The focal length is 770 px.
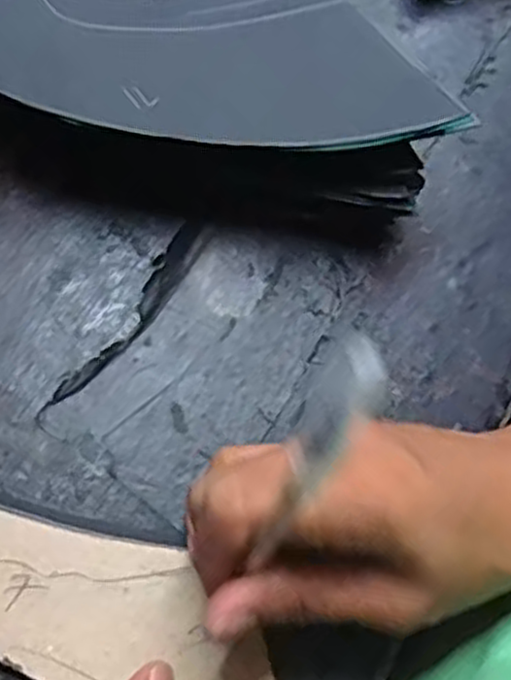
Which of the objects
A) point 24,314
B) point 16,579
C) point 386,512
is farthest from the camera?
point 24,314

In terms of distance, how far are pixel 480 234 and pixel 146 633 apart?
0.214 metres

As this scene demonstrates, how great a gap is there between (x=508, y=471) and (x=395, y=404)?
0.067 meters

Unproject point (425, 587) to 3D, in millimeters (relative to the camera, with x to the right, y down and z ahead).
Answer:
(49, 72, 232)

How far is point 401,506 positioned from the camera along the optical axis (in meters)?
0.222

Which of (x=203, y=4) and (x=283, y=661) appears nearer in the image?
(x=283, y=661)

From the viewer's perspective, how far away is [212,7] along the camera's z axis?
31.3 centimetres

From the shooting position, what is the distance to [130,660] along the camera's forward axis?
0.268 metres

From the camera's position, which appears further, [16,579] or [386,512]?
[16,579]

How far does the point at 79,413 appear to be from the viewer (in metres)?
0.298

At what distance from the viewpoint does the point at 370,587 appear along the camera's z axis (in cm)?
23.2

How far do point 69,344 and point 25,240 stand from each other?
5.1cm

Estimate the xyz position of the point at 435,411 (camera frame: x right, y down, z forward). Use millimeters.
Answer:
(71, 28, 315)

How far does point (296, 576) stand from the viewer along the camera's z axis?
22.9 centimetres

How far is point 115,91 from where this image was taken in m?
0.288

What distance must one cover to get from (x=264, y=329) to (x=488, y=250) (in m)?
0.105

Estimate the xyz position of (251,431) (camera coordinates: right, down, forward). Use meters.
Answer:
(-0.002, 0.035, 0.303)

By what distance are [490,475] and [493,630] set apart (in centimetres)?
6.0

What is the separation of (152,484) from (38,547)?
0.047 metres

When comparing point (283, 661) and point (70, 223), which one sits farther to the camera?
point (70, 223)

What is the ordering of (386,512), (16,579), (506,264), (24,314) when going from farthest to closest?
(506,264), (24,314), (16,579), (386,512)

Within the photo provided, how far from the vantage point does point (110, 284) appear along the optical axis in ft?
1.041

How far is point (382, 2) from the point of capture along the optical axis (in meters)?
0.378
